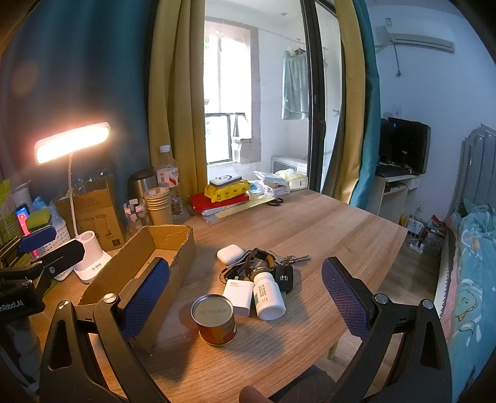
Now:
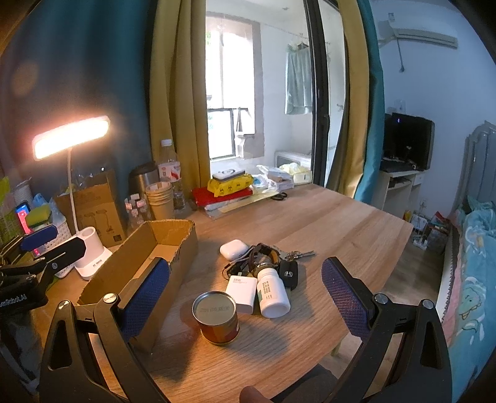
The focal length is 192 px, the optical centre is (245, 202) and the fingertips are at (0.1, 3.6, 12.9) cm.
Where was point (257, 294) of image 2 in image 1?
[253, 297]
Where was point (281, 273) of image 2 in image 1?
[277, 277]
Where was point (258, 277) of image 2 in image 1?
[254, 281]
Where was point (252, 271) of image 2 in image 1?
[248, 275]
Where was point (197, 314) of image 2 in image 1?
[195, 316]
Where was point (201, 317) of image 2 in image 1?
[200, 318]
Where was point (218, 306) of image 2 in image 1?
[216, 309]
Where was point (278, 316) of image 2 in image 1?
[274, 319]
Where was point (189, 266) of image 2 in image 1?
[187, 270]
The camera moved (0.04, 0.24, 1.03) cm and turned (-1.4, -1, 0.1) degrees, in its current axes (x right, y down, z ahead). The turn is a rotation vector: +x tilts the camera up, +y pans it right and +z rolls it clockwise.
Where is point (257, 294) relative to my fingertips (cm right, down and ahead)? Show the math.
Match in image 1: (253, 297)
Lens distortion: small
Corrected for the turn = (253, 297) rotated by (1.4, 1, -0.1) degrees = (256, 291)
Disparity in y = 291 - 294 = -3 px, too small to triangulate
Depth ≈ 28.0 cm
Right of the camera ≈ 1.9 cm
Down from the camera ≈ 14.5 cm
From the fingertips = (right, down, depth) - fingertips = (1.9, 14.5, 28.0) - (0.1, 3.6, 12.9) = (1.8, 10.9, 15.1) cm
Is that point where the fingertips would close? no
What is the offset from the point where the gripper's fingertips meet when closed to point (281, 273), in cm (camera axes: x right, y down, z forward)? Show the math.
Match in image 1: (277, 277)
Lens distortion: small
Corrected for the turn = (277, 277) rotated by (1.4, 1, -0.1) degrees = (280, 272)
Disparity in x = 280 - 281 = -1 px, too small to triangulate
Depth ≈ 31.2 cm
Right of the camera ≈ 6.4 cm
Down from the camera ≈ 12.2 cm
From the fingertips = (right, down, depth) - fingertips = (6.4, 12.2, 31.2) - (0.1, 3.6, 12.9) = (6.3, 8.6, 18.3) cm
Is that point where the fingertips would close? no
